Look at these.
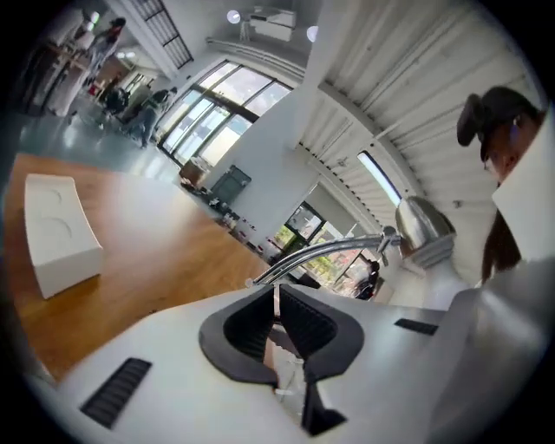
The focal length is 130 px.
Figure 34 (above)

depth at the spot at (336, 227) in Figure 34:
3.79 m
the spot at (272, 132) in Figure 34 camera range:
3.24 m
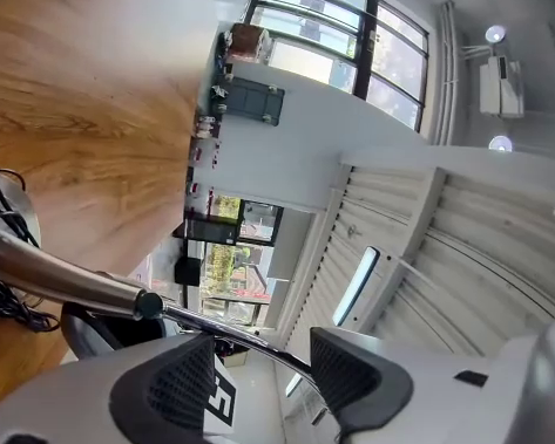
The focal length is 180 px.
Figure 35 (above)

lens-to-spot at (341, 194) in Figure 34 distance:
3.52 m
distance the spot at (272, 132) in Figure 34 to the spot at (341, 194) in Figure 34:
2.64 m
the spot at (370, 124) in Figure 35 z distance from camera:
3.26 m
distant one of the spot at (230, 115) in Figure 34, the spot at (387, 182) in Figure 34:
the spot at (230, 115) in Figure 34
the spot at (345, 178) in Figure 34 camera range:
3.12 m
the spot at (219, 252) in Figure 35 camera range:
3.81 m
